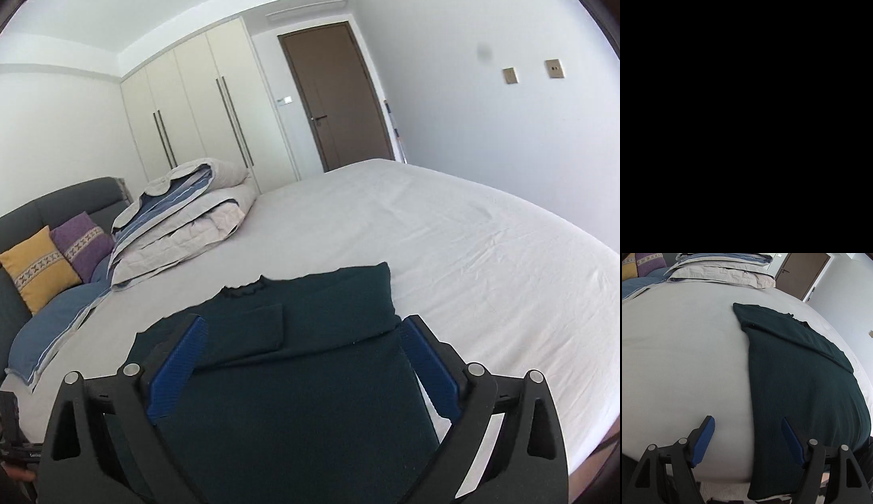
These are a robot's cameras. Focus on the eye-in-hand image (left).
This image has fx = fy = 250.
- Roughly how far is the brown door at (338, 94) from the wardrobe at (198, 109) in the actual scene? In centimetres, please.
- My estimate is 154.3 cm.
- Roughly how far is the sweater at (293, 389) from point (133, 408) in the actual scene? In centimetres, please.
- My estimate is 23.0 cm.
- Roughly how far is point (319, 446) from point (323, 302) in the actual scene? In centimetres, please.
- My estimate is 21.7 cm.
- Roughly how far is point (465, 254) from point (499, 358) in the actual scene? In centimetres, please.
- My estimate is 20.4 cm.
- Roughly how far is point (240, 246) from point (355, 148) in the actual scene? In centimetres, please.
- My estimate is 237.7 cm.
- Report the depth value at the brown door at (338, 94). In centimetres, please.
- Roughly 241.4 cm.
